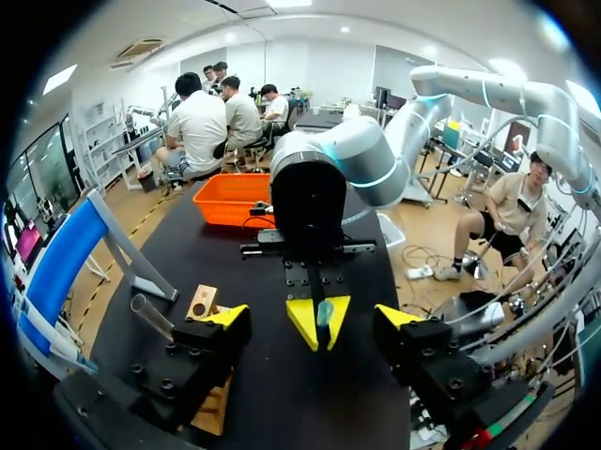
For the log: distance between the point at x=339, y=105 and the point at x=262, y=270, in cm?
390.5 centimetres
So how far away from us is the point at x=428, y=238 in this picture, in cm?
167.4 centimetres
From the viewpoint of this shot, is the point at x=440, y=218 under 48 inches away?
no
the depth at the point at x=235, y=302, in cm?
36.0 centimetres
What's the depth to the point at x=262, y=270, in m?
0.421 metres
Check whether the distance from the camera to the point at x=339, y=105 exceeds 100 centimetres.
yes
